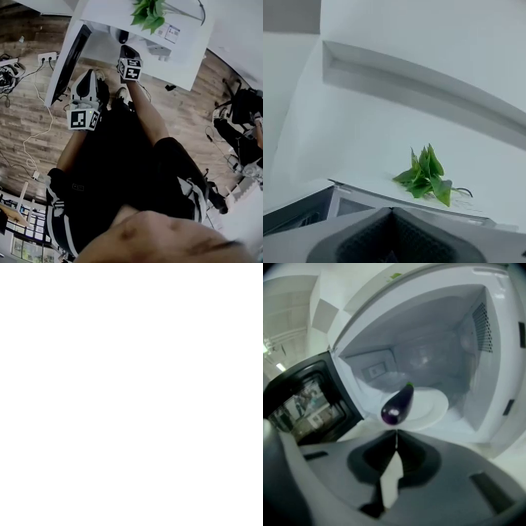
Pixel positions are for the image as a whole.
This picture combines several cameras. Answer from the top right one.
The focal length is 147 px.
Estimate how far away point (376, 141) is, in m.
0.711
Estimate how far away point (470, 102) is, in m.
0.763
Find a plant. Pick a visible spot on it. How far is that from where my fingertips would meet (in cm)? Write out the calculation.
Where the fingertips would meet: pixel (401, 206), depth: about 11.0 cm
Plant: pixel (424, 173), depth: about 34.4 cm
Ahead = object depth - fingertip depth = 34.4 - 11.0 = 23.4 cm
Right of the fingertips: about 7.1 cm
Down from the fingertips: about 3.4 cm
Total distance = sqrt(ahead^2 + right^2 + down^2) = sqrt(23.4^2 + 7.1^2 + 3.4^2) = 24.7 cm
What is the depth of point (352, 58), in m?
0.672
